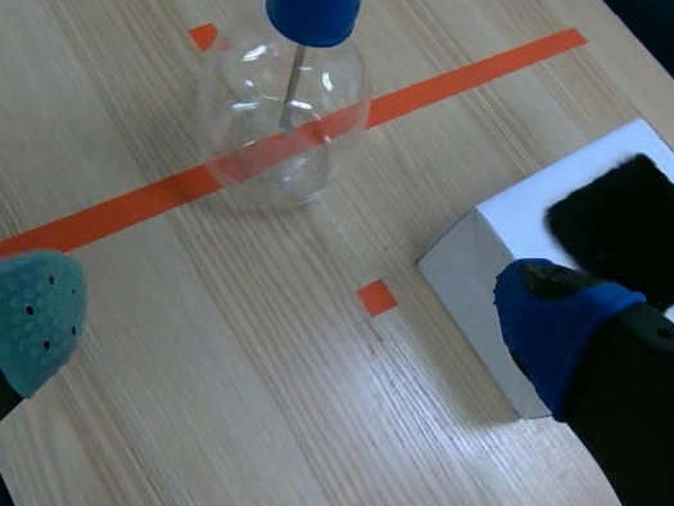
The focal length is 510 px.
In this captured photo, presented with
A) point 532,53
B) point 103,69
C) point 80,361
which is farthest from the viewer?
point 532,53

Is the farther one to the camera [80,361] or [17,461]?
[80,361]

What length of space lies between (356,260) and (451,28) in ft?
0.77

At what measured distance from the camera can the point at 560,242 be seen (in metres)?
0.26

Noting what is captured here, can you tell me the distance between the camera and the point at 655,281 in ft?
0.84

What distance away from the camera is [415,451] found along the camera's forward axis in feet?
0.90

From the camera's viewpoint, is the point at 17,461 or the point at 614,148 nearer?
the point at 17,461

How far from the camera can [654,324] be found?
8.0 cm

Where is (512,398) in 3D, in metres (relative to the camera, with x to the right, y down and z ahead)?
(0.105, 0.087, 0.298)

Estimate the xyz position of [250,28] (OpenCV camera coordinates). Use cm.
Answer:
(-4.1, -10.7, 23.9)

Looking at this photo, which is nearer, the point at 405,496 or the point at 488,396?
the point at 405,496

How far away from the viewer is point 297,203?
0.996 feet

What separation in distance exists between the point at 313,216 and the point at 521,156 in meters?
0.18

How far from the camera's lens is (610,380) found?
0.08 metres

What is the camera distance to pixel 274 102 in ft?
0.78

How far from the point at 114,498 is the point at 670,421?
23.9 centimetres

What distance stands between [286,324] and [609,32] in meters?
0.43

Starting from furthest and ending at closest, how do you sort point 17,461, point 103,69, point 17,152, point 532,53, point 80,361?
point 532,53, point 103,69, point 17,152, point 80,361, point 17,461

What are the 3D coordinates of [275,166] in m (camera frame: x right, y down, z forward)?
(-0.033, -0.046, 0.267)

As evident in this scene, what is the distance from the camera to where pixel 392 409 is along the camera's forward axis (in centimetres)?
28.2

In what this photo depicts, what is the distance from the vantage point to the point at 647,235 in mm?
270

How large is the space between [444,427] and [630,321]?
0.733 ft

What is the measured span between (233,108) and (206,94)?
2.9 centimetres
